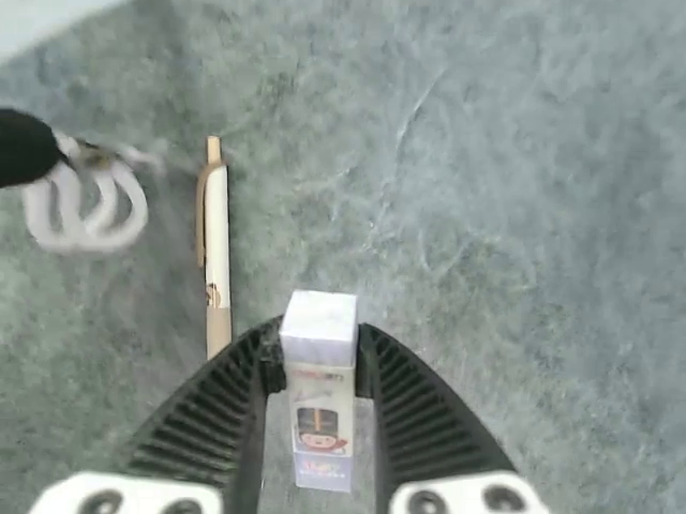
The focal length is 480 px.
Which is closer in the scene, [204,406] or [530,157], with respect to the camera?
[204,406]

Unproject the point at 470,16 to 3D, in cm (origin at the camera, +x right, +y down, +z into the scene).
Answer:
(5.9, -12.2, 24.5)

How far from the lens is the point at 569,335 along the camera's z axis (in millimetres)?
243

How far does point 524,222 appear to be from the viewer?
0.243 meters

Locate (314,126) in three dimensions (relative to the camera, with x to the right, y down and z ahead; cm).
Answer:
(-1.9, -6.5, 23.9)

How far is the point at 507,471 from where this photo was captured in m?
0.083

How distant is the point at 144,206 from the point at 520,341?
0.642 feet

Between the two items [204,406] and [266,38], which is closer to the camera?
[204,406]

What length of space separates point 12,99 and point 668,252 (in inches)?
13.16

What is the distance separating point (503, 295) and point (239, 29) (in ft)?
0.608

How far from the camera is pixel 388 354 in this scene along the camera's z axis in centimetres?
12.1

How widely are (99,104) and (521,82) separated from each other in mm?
209

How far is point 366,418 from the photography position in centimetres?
23.3

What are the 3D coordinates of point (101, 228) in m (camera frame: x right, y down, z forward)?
(-0.121, -0.014, 0.233)

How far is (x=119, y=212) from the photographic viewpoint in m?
0.233

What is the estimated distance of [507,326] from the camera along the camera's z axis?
0.791 feet

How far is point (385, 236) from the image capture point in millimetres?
239

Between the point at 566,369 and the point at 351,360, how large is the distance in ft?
0.541

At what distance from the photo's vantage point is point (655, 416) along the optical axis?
24.3 centimetres
